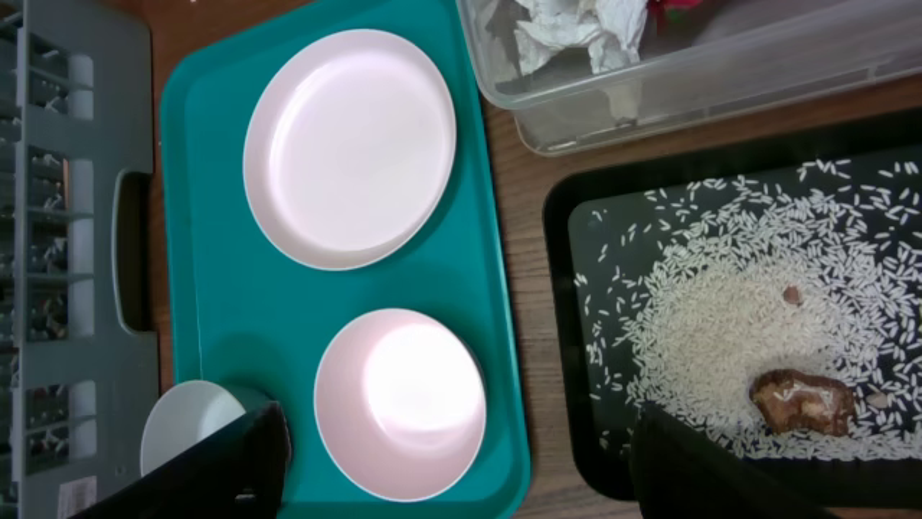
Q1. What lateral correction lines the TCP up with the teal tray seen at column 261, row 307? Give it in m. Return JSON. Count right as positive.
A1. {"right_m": -0.167}

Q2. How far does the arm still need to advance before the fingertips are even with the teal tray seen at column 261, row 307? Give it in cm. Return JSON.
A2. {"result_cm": 26.8}

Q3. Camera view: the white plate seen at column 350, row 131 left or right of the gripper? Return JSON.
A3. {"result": "left"}

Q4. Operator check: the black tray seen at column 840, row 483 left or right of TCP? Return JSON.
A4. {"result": "right"}

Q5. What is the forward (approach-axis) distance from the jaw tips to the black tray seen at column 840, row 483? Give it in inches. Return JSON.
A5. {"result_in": 4.2}

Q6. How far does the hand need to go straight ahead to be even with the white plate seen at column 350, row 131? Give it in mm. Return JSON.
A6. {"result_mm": 307}

